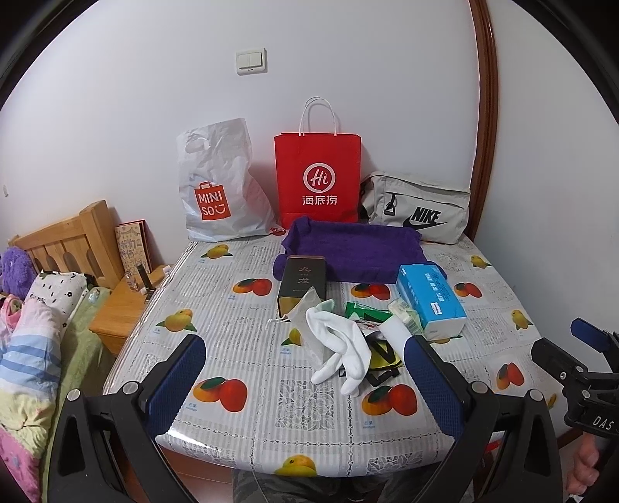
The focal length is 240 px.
Tell me if the spot at pixel (267, 278) is farther away than the spot at pixel (319, 401). yes
Tell me if the spot at pixel (438, 227) is farther away than the spot at pixel (342, 457). yes
Tell me if the spot at pixel (470, 214) is farther away than the spot at pixel (410, 414). yes
What distance is the spot at pixel (234, 353) from the camera at? Approximately 35.8 centimetres.
